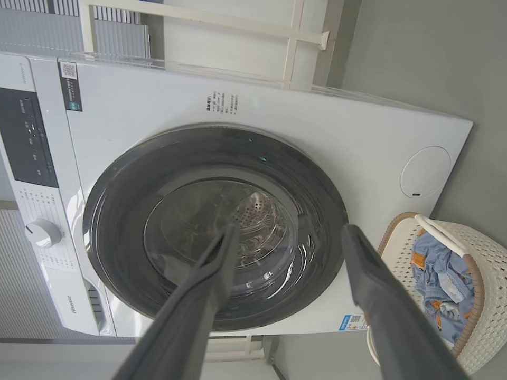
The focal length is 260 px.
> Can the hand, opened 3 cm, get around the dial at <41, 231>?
no
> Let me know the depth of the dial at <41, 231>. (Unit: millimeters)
Around 435 mm.
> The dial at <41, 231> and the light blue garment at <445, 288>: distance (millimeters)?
Roughly 688 mm in a straight line.
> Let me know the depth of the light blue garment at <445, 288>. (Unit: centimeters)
About 42.9 cm.
